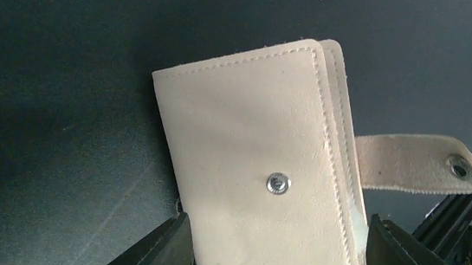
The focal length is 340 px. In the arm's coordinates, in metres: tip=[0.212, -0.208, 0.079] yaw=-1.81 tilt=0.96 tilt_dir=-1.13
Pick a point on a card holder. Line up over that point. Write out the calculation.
Card holder: pixel (272, 167)
Going straight down, the gripper lands at: (155, 206)
Offset right in the picture: about 0.022 m
Offset up in the picture: about 0.018 m
Picture right, in the arm's axes = (cos(yaw), sin(yaw)) = (cos(-1.81), sin(-1.81)) = (-0.237, -0.972)
Picture up, in the arm's axes = (-sin(yaw), cos(yaw)) = (0.972, -0.237)
Move = offset right * picture right + offset up * picture up = 0.022 * (-0.237, -0.972) + 0.018 * (0.972, -0.237) = (0.012, -0.026) m
Target = tip + move = (0.212, -0.208) + (0.012, -0.026) = (0.224, -0.234) m
Length of the move = sqrt(0.012^2 + (-0.026)^2) = 0.029 m
Lined up already (within 0.02 m)? 0.029 >= 0.02, so no
